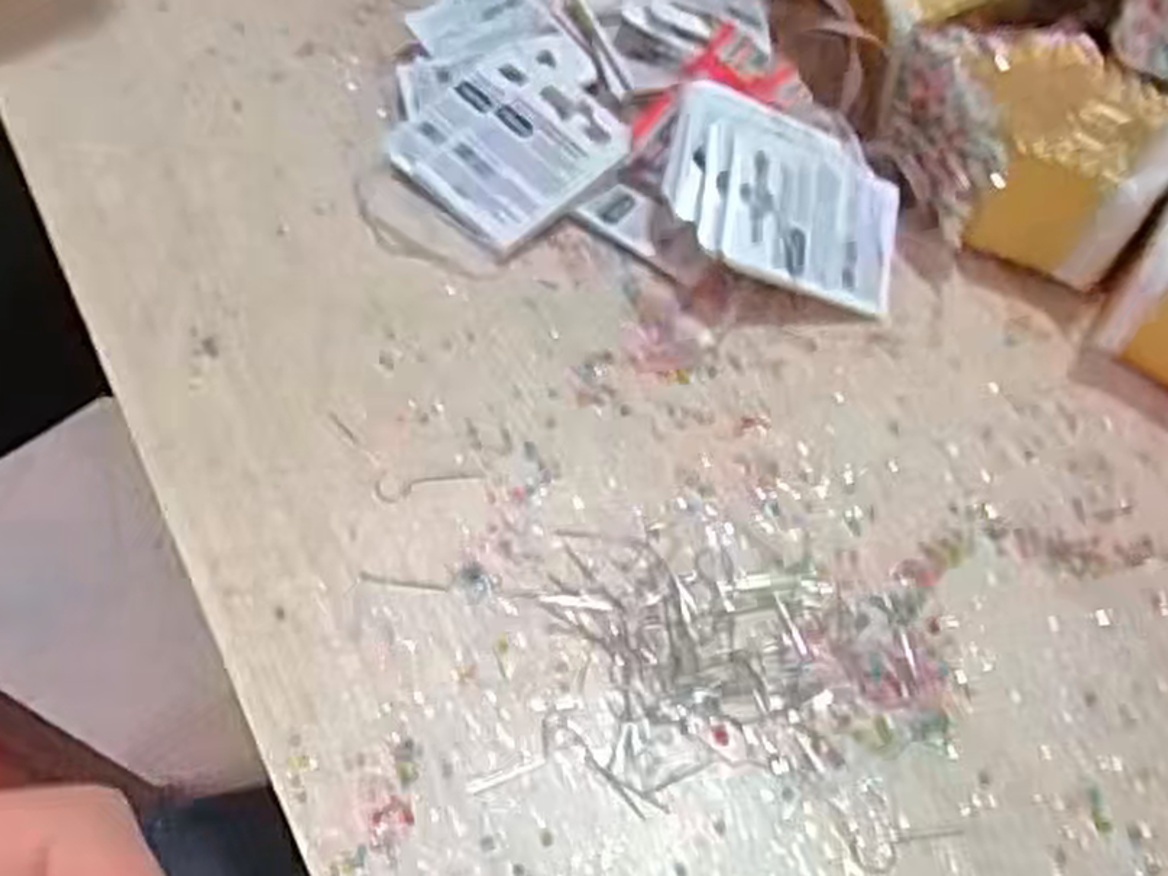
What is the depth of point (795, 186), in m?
0.328
